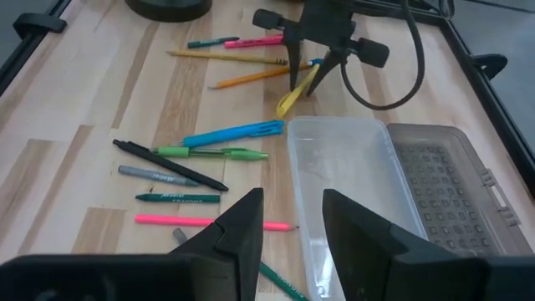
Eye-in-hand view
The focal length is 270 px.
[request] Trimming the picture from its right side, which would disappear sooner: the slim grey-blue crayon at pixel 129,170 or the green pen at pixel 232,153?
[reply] The green pen
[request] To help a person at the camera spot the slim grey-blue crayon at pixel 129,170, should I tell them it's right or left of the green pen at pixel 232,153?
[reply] Left
